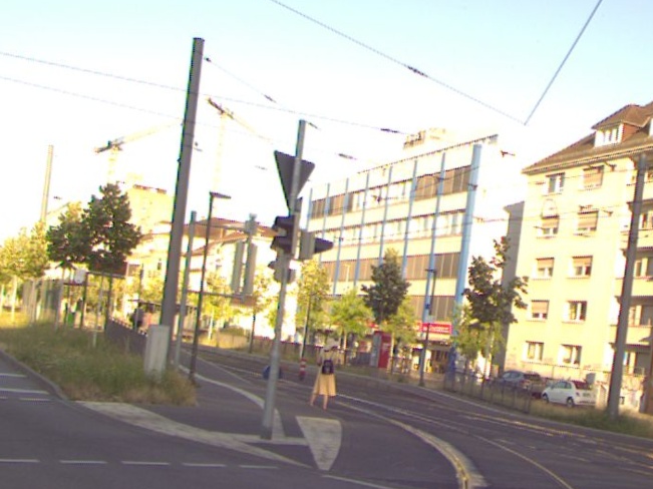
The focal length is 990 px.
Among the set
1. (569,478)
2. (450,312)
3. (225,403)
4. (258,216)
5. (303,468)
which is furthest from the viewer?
(450,312)

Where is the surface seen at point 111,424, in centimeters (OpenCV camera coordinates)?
(-305, 247, 1414)

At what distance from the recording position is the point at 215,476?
10086 millimetres

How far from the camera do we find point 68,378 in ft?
64.3

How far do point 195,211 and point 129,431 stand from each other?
14.6 meters

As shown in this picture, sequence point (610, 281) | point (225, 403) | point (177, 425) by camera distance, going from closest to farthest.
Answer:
point (177, 425) → point (225, 403) → point (610, 281)

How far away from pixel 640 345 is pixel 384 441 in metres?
45.2

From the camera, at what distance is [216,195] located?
24865 millimetres

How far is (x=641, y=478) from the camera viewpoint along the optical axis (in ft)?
49.3

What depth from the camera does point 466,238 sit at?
76.4 m

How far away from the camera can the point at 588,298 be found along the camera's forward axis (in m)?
61.2

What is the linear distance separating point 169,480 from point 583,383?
46947 mm

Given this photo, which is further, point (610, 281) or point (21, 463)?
point (610, 281)

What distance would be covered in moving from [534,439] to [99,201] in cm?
1757

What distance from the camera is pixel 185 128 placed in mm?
25648

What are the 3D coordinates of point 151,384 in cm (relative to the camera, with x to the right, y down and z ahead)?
(-337, 264, 1934)

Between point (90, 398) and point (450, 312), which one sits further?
point (450, 312)

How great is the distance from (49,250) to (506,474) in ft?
136

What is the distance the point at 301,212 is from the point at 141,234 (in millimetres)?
19973

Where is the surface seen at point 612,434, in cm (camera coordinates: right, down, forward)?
(773, 490, 2596)

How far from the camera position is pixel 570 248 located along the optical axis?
210 feet

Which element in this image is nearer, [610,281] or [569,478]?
[569,478]

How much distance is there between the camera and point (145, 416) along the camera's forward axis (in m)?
15.7
